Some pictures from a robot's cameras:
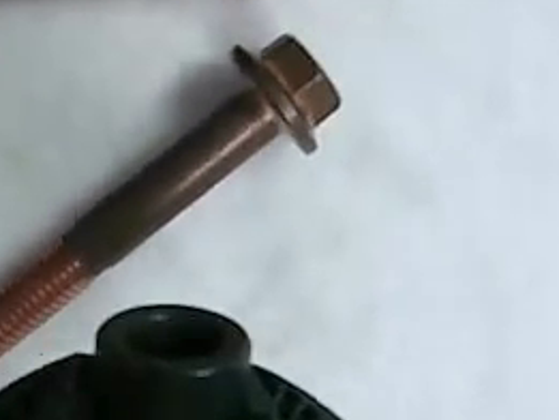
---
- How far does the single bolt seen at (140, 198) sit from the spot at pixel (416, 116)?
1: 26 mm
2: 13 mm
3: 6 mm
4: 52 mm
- 4
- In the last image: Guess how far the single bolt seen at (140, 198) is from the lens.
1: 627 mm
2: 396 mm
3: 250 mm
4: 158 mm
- 4
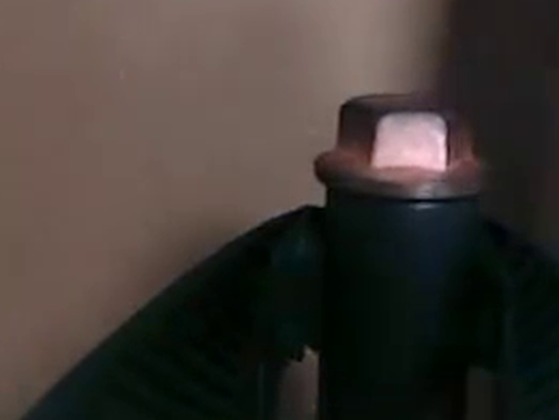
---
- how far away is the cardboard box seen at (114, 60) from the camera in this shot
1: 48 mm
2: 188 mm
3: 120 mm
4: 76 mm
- 2
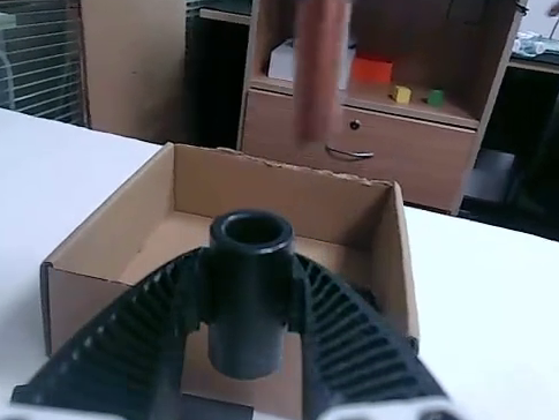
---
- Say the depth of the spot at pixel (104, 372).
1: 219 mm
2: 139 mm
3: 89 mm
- 3
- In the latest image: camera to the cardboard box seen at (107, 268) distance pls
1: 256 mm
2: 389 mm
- 1
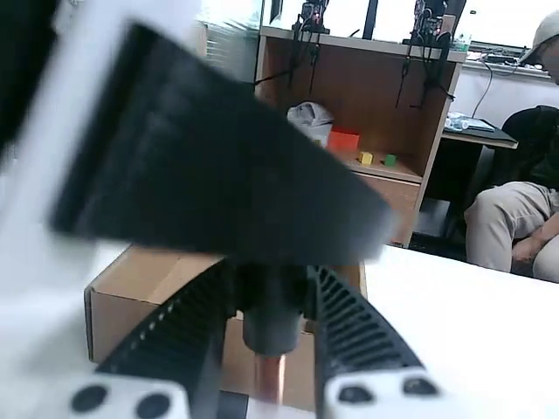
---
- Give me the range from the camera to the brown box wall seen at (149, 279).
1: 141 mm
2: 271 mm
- 2
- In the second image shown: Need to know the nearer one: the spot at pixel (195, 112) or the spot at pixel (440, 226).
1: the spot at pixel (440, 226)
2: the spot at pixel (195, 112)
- 1
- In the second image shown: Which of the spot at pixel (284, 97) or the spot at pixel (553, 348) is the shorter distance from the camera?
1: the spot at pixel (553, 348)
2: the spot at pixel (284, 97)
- 1
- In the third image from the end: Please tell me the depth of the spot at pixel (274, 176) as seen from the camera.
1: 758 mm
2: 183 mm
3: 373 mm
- 2
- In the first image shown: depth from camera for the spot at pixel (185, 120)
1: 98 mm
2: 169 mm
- 2
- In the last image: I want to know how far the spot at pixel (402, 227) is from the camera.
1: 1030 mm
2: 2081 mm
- 1
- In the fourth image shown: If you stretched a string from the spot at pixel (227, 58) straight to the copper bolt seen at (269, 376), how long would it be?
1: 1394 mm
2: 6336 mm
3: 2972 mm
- 1
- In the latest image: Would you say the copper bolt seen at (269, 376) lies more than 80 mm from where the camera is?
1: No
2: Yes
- 2
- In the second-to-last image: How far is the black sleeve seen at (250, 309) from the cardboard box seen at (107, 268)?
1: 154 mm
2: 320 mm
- 1
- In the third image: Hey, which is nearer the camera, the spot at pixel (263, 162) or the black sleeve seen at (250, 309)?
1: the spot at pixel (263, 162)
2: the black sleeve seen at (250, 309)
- 2
